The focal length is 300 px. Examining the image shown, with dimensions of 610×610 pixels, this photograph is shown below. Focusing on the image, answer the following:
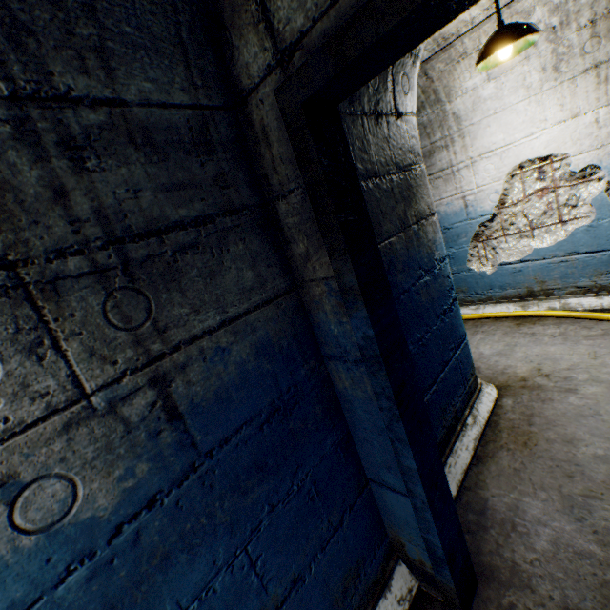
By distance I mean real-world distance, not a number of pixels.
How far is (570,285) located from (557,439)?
2.16m

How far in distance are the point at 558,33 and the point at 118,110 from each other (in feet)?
12.2

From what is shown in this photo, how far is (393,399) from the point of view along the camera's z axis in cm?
108

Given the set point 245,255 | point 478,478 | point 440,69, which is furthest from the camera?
point 440,69

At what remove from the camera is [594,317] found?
306cm

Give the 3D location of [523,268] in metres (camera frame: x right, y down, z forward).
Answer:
(2.56, -0.43, 3.57)

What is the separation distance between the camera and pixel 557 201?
10.3ft

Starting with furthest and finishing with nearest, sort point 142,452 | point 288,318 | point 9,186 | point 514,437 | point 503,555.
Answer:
point 514,437 → point 503,555 → point 288,318 → point 142,452 → point 9,186

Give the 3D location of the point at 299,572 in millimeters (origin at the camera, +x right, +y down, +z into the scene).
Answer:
(-19, 981, 1119)

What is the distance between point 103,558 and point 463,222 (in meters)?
4.26

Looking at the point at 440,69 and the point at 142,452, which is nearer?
the point at 142,452

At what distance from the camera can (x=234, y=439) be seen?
38.8 inches

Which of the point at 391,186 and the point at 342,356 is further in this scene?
the point at 391,186

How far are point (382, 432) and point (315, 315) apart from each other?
1.79 ft

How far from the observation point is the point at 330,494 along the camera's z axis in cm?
126

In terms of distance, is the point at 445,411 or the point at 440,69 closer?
the point at 445,411

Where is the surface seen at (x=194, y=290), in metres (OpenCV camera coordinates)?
(-0.34, -0.05, 0.93)

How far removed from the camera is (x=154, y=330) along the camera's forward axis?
0.85m

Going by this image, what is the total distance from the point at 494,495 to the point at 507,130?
11.2 ft

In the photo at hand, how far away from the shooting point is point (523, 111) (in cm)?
304

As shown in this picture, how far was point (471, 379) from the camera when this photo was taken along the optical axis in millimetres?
2402

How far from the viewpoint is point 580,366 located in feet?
8.32

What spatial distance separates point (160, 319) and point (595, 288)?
4.21 meters
